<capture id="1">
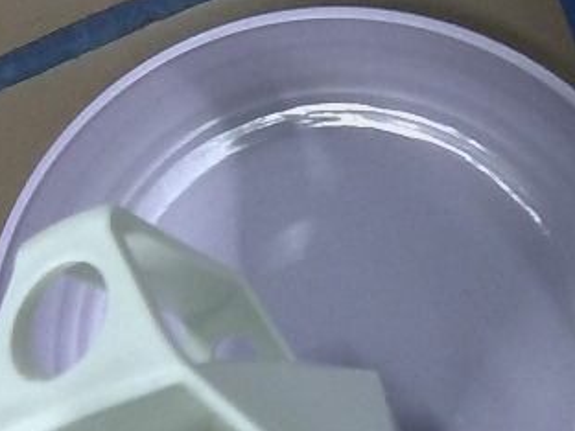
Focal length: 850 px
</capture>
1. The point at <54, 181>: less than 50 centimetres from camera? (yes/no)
Yes.
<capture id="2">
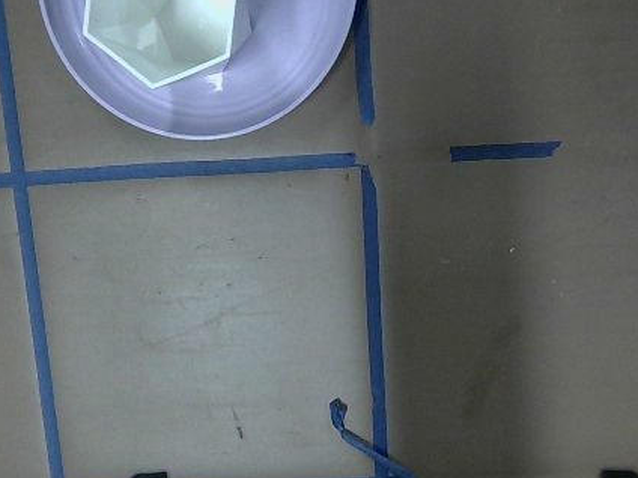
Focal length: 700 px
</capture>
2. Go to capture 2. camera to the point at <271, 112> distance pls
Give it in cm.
45.2 centimetres from the camera.
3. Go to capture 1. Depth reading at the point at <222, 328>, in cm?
Maybe 22.8 centimetres.
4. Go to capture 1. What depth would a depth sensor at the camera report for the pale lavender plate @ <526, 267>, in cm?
About 23.4 centimetres.
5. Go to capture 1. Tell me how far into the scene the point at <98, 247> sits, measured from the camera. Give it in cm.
That's 17.2 centimetres.
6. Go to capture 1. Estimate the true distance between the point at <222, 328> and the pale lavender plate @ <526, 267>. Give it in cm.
I'd say 8.6 centimetres.
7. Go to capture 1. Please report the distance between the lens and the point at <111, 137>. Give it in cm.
Estimated at 24.3 centimetres.
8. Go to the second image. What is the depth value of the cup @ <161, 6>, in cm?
Close to 44.9 centimetres.
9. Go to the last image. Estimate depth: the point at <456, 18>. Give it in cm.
Roughly 45.1 centimetres.
